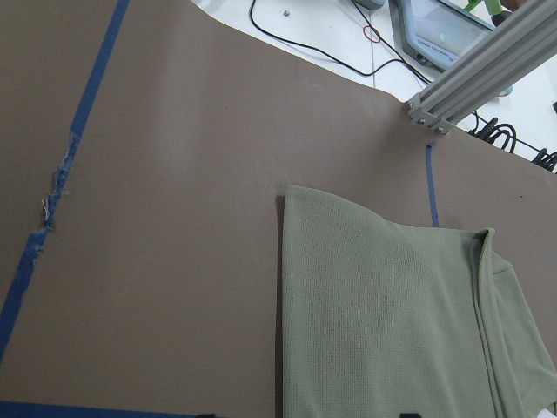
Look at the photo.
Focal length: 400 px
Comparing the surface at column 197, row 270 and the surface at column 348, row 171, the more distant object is the surface at column 348, row 171.
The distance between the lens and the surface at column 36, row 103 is 12.8 inches.
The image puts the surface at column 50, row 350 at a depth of 10.4 inches.
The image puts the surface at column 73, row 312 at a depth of 11.0 inches.
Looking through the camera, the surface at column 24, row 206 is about 11.5 inches away.
